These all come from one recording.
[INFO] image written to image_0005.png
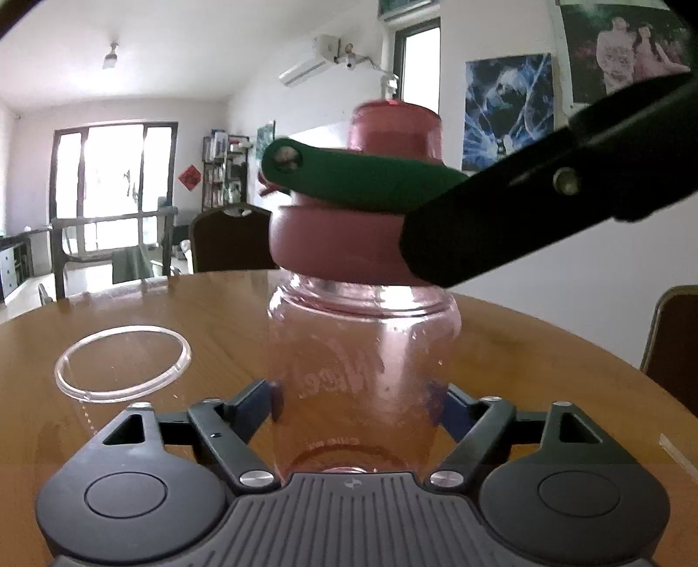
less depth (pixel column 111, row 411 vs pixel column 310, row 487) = pixel column 310, row 487
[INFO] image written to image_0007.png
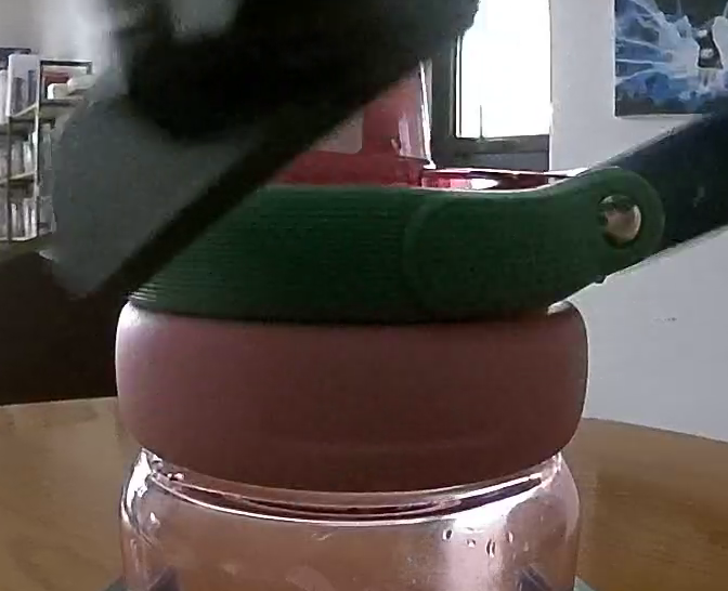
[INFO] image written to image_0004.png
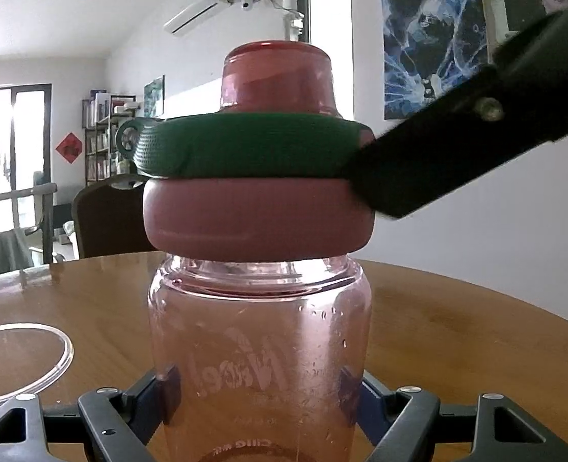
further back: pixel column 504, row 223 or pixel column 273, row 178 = pixel column 504, row 223
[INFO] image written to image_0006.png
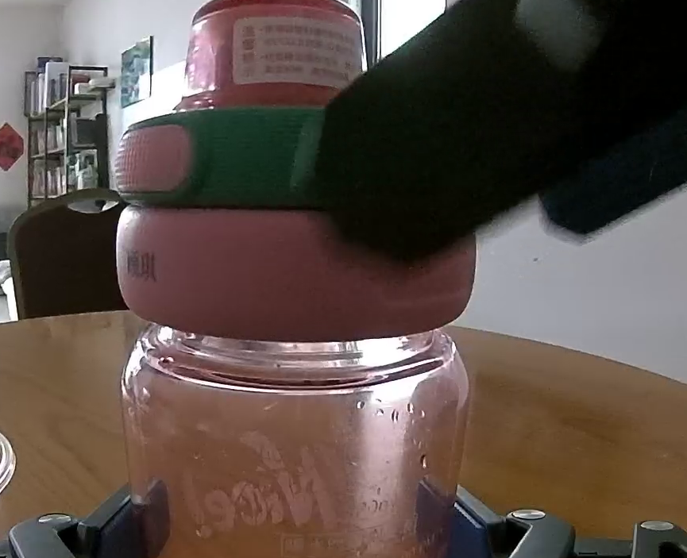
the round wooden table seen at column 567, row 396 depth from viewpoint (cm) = 47.8
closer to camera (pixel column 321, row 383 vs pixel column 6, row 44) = pixel column 321, row 383
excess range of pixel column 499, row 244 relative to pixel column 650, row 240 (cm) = 35.6
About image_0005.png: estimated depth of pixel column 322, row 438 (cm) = 10.6
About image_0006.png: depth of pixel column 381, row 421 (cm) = 9.0
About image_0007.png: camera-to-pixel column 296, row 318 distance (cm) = 9.0
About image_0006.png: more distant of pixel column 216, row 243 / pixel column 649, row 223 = pixel column 649, row 223
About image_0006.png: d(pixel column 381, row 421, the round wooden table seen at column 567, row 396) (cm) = 43.7
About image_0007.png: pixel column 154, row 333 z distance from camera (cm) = 9.6
